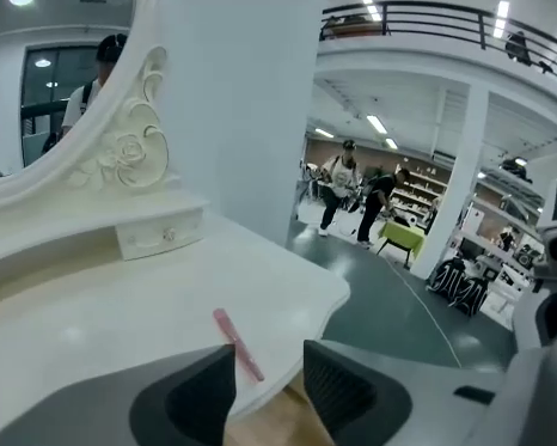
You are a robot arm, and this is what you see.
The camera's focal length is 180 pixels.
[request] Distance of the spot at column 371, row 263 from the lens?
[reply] roughly 2.12 m
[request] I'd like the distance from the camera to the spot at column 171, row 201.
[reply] roughly 0.33 m
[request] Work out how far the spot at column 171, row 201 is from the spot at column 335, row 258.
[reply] roughly 2.06 m
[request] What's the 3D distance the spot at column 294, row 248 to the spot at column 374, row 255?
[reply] roughly 1.20 m
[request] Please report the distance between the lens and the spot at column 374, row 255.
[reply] roughly 2.42 m
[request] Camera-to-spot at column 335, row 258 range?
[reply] roughly 2.12 m
